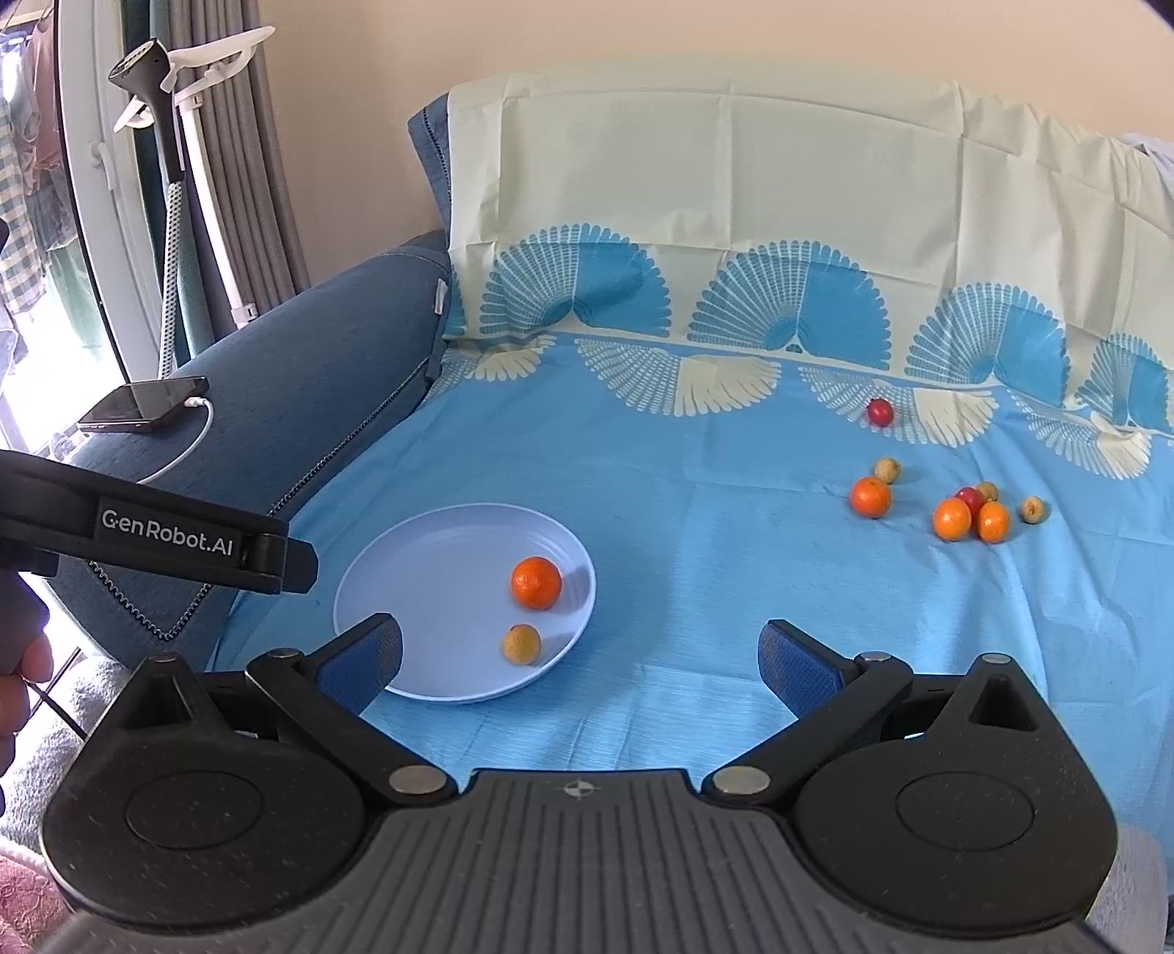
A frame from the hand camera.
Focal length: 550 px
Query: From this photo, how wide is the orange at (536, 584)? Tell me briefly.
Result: Around 3.6 cm, I'd say.
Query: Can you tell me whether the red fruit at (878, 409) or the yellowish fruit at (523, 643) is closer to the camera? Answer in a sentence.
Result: The yellowish fruit is closer.
